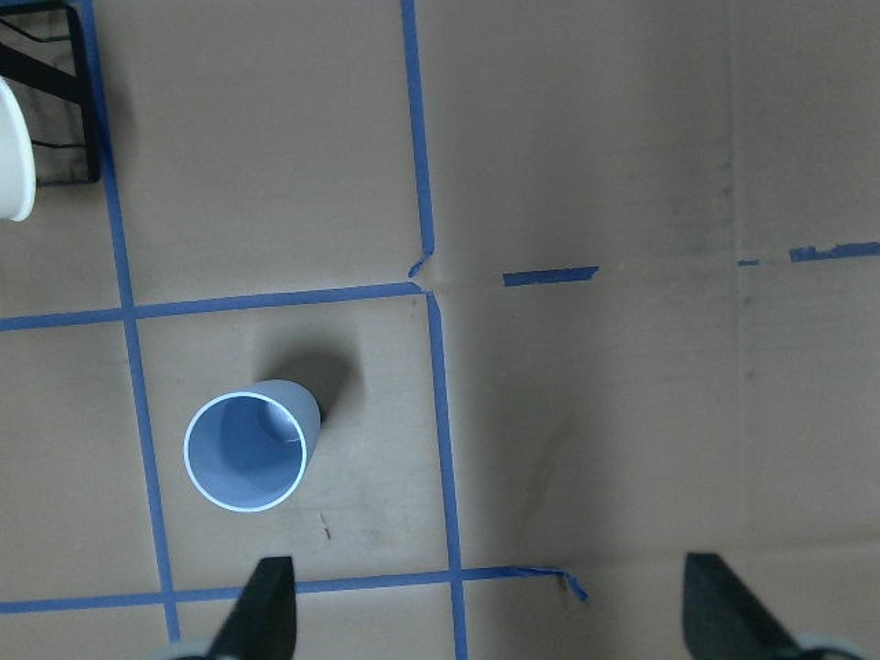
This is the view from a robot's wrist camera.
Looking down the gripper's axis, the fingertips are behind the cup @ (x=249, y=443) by 326 mm.
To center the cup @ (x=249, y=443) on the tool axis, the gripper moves 162 mm to the left and 63 mm down.
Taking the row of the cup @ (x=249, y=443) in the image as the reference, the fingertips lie below it.
